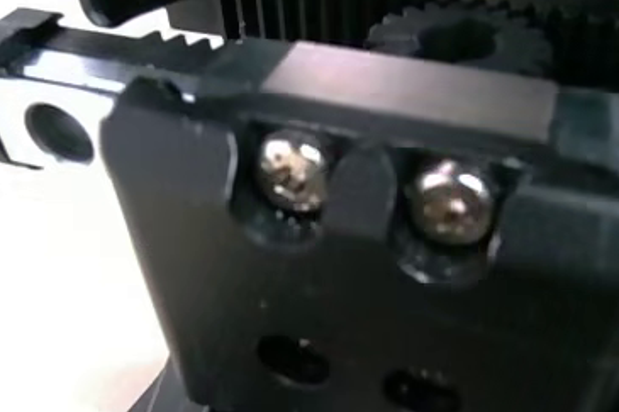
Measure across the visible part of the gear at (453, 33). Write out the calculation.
True size: about 1.5 cm
Edge pixels: (381, 22), (552, 49)
Apparent size = sqrt((552 - 381)^2 + (49 - 22)^2) = 173 px
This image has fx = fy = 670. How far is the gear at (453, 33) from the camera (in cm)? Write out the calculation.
Depth = focal length * true size / apparent size = 670 * 1.5 / 173 = 5.8 cm
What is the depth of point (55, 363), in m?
0.10
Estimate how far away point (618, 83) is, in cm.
6.5
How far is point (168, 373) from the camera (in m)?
0.07
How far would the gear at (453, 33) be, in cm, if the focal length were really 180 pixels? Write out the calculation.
Depth = focal length * true size / apparent size = 180 * 1.5 / 173 = 1.6 cm
